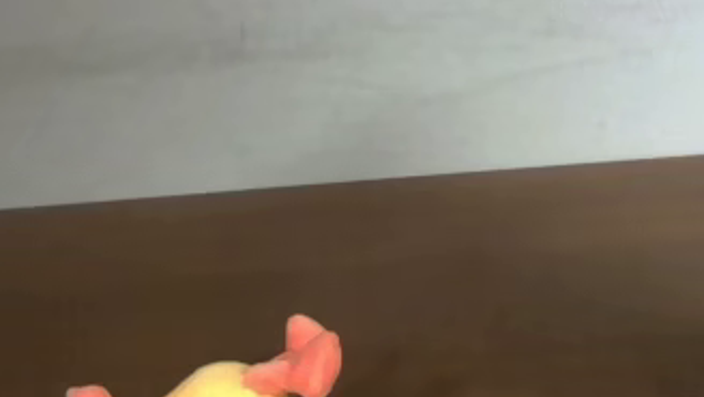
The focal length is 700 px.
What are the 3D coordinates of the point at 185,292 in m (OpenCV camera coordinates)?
(-0.116, 0.067, 0.489)

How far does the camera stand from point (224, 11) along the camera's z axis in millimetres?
581

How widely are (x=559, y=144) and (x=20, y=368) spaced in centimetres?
44.8

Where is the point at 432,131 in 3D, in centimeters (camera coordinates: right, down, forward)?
(7.0, -5.6, 60.7)

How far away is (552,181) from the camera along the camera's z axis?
584 mm

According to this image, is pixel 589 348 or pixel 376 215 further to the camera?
pixel 376 215

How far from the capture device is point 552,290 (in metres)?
0.435

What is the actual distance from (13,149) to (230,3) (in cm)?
24.4

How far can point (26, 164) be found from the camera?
65.0 cm

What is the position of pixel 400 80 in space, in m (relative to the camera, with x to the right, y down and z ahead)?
(0.041, -0.097, 0.591)

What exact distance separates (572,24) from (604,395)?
328 millimetres

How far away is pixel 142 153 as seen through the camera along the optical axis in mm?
637

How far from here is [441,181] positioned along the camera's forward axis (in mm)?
612

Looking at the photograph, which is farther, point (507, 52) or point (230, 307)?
point (507, 52)

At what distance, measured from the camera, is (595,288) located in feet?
1.416

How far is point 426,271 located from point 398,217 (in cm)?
8.7

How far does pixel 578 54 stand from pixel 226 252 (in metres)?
0.323

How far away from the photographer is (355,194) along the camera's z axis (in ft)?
1.998

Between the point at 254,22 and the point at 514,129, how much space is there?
233 mm

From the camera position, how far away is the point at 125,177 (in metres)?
0.647

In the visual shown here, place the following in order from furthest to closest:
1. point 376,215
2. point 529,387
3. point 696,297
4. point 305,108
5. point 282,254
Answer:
point 305,108, point 376,215, point 282,254, point 696,297, point 529,387

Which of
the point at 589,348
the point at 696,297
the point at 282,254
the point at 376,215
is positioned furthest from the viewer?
the point at 376,215
